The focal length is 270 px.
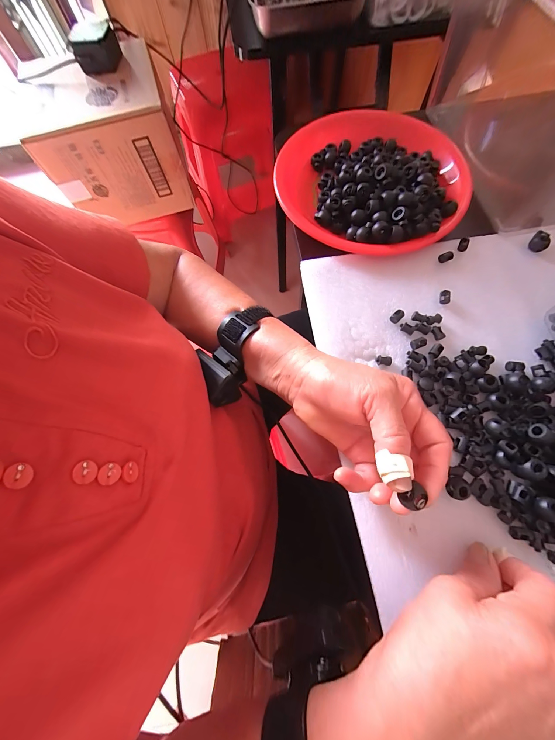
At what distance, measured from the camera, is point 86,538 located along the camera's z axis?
0.144 metres

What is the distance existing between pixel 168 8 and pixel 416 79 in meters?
0.909

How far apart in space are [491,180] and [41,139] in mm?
767

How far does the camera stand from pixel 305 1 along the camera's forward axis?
41.3 cm

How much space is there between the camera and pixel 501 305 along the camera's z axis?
0.287m

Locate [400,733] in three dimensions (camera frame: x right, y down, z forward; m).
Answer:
(0.063, 0.187, 0.138)

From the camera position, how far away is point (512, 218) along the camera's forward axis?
0.309 metres

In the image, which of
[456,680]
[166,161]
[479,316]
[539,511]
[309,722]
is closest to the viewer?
[456,680]

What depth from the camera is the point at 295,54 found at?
18.85 inches

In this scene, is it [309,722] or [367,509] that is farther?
[367,509]

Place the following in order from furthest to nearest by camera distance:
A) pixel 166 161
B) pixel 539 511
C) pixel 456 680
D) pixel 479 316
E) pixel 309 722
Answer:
pixel 166 161
pixel 479 316
pixel 539 511
pixel 309 722
pixel 456 680

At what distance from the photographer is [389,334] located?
0.279 metres

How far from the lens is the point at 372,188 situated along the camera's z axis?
30.1 centimetres

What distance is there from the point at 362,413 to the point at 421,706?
153 millimetres

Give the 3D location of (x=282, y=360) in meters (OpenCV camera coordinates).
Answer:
(0.005, -0.008, 0.236)

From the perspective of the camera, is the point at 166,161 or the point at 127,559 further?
the point at 166,161

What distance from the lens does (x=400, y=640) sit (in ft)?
0.523

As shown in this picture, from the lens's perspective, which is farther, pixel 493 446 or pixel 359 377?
pixel 493 446

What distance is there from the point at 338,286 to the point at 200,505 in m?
0.247

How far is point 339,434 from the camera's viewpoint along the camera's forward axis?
22.4cm

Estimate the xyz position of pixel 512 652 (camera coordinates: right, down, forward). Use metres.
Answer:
(0.117, 0.141, 0.134)

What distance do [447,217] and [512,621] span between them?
349 mm

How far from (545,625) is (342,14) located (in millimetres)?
790
